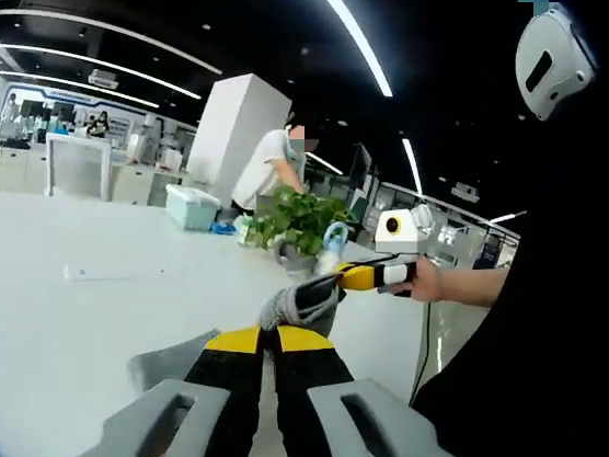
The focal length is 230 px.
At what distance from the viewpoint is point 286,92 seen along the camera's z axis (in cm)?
364.0

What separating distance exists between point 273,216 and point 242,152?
2.936 metres

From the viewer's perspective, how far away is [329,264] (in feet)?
2.738

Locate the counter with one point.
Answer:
[68, 316]

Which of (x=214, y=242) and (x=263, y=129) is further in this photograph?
(x=263, y=129)

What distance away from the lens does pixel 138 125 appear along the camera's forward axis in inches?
173.70

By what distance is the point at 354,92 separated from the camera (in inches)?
121.10

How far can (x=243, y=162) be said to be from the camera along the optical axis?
11.513 feet

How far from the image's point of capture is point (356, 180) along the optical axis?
198.6cm

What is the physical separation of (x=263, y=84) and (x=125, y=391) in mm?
3985

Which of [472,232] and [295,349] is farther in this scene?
[472,232]

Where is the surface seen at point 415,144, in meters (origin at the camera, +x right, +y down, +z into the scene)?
(2.251, -1.623, 4.013)

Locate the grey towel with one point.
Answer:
(303, 303)

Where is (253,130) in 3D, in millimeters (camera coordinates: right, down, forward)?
(-793, -1568, 3436)

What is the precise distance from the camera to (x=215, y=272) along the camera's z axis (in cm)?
58.3

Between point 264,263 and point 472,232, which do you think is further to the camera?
point 472,232

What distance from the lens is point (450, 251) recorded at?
5453mm

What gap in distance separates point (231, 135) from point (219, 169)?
55.1 centimetres

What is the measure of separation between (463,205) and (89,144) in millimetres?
7070
